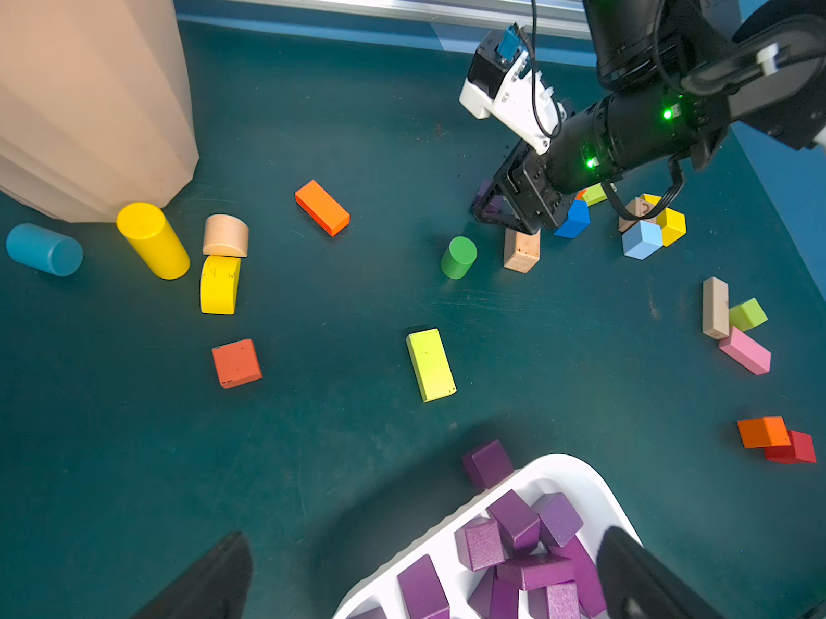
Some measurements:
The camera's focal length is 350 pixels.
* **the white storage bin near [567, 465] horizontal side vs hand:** Right.
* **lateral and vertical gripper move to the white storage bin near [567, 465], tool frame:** 4.5 inches right; 4.7 inches down.
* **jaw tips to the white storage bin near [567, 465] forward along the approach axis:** 5.6 inches.
